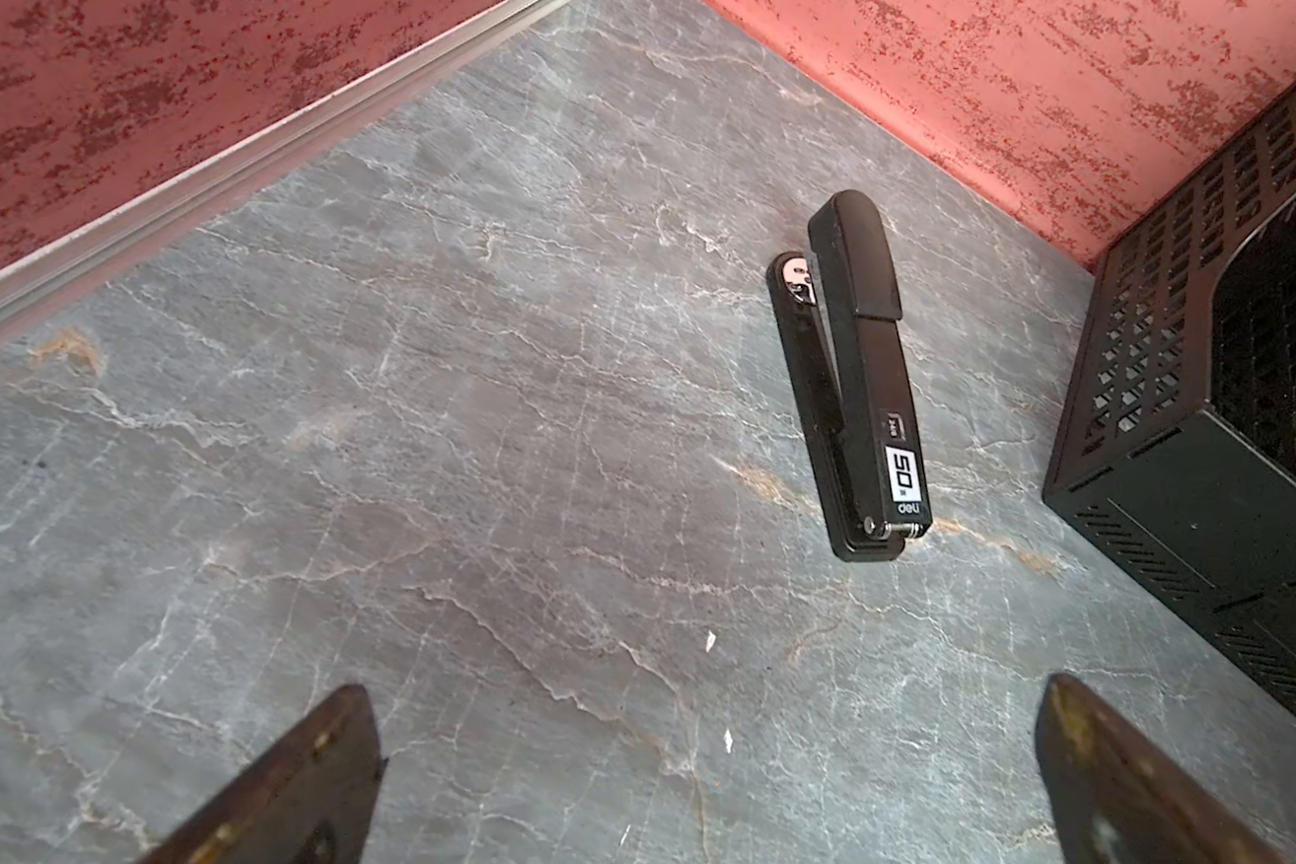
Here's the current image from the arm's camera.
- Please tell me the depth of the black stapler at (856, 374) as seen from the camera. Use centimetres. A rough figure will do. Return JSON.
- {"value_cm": 27}
